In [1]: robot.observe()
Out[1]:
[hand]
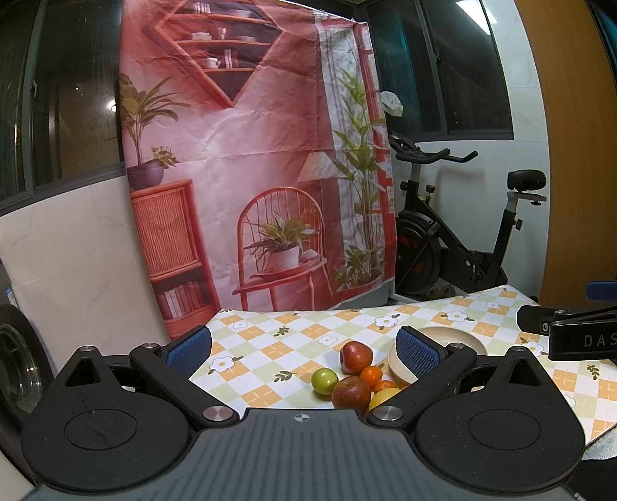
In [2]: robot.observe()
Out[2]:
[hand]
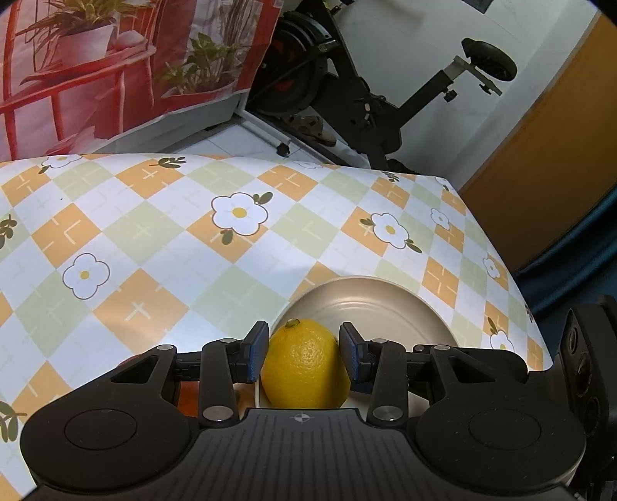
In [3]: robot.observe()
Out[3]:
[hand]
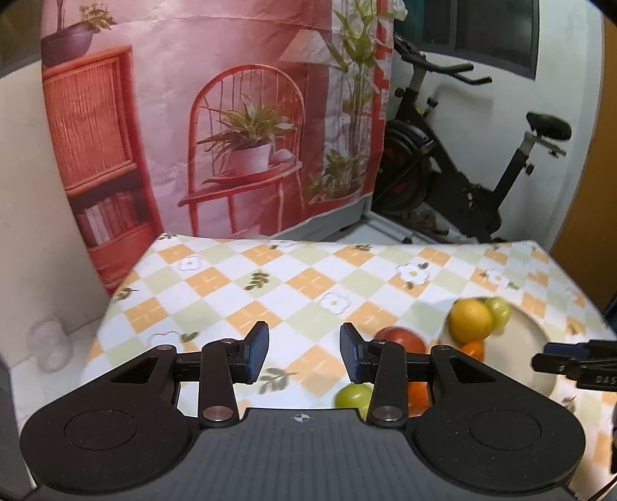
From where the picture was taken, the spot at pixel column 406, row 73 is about 1113 millimetres away.
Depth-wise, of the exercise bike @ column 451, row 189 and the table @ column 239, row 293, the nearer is the table.
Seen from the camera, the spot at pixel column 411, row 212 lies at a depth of 1408 millimetres.
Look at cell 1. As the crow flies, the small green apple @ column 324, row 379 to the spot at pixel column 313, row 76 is 1196 millimetres.
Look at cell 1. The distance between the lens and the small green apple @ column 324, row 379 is 452 millimetres.
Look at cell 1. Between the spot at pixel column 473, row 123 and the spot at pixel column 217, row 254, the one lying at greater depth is the spot at pixel column 473, row 123.
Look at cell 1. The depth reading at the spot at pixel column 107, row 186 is 956 millimetres.
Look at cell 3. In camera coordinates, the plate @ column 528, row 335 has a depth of 328 millimetres.
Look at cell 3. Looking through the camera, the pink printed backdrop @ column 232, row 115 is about 701 millimetres away.
